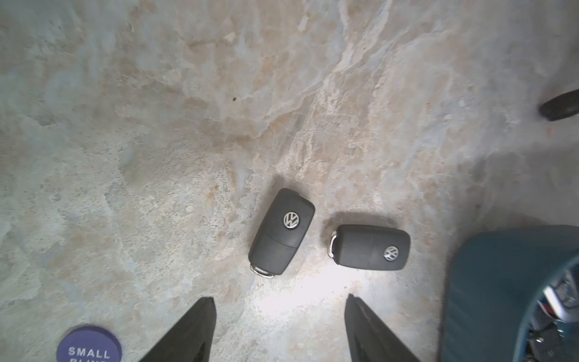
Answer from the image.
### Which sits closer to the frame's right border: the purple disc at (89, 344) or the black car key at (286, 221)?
The black car key.

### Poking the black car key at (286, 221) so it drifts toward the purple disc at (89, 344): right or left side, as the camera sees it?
Right.

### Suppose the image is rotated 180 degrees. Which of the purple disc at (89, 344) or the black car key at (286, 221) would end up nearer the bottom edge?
The black car key.

